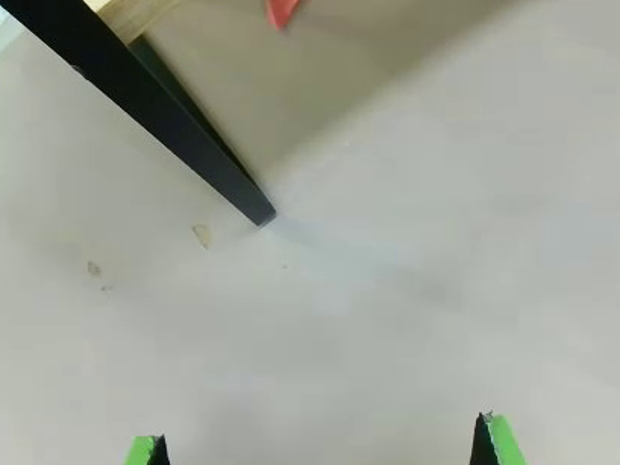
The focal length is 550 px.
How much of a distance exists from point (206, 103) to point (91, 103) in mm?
71

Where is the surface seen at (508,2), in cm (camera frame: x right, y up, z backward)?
(10.9, 12.6, -26.9)

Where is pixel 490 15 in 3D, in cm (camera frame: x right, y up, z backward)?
(9.7, 11.7, -26.9)

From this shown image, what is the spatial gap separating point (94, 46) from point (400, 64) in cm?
19.2

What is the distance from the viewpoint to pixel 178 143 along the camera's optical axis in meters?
0.16

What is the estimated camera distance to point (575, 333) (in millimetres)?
229

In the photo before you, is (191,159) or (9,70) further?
(9,70)

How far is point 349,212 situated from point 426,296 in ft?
0.17

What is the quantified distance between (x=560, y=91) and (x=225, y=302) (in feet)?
0.65

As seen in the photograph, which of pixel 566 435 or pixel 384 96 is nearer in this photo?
pixel 566 435

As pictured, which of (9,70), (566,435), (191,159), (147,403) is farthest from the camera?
(9,70)

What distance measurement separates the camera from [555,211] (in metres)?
0.24

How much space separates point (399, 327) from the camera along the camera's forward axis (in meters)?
0.24

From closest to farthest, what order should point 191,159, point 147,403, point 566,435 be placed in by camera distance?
point 191,159 < point 566,435 < point 147,403

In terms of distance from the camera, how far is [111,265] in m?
0.27

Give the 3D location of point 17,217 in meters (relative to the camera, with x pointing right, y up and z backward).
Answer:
(-0.165, 0.011, -0.282)

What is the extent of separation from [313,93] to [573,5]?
0.16 meters

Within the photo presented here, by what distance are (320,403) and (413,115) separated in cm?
14.3

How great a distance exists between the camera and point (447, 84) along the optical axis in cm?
26.3

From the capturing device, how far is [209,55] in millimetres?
286

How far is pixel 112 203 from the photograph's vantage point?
274 millimetres

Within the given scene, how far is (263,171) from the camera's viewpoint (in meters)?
0.27
